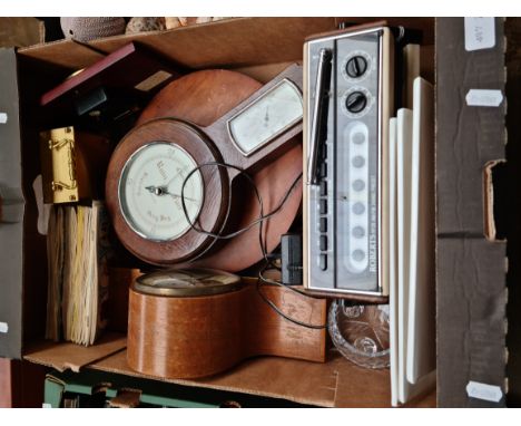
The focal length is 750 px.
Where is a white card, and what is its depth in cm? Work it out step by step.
Pixel: (422, 236)
Endpoints: (413, 384), (422, 78)
Size in the image = sqrt((422 - 413)**2 + (384 - 78)**2) = 306 px
Physical size ~ 30.9 cm
Distance = focal length * physical size / size in the image = 750 * 30.9 / 306 = 75.7 cm
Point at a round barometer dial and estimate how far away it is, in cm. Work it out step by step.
Pixel: (159, 191)
Endpoints: (159, 240), (160, 142)
Size in the image = sqrt((160 - 159)**2 + (240 - 142)**2) = 98 px
Physical size ~ 12.9 cm
Distance = focal length * physical size / size in the image = 750 * 12.9 / 98 = 98.7 cm
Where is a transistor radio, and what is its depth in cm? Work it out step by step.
Pixel: (346, 160)
Endpoints: (344, 291), (351, 30)
Size in the image = sqrt((351 - 344)**2 + (291 - 30)**2) = 261 px
Physical size ~ 28.2 cm
Distance = focal length * physical size / size in the image = 750 * 28.2 / 261 = 81.0 cm
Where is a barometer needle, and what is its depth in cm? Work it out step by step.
Pixel: (165, 192)
Endpoints: (145, 186), (196, 200)
Size in the image = sqrt((196 - 145)**2 + (200 - 186)**2) = 53 px
Physical size ~ 6.9 cm
Distance = focal length * physical size / size in the image = 750 * 6.9 / 53 = 97.6 cm
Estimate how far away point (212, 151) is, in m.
0.94
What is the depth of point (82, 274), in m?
0.99
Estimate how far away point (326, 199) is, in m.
0.82
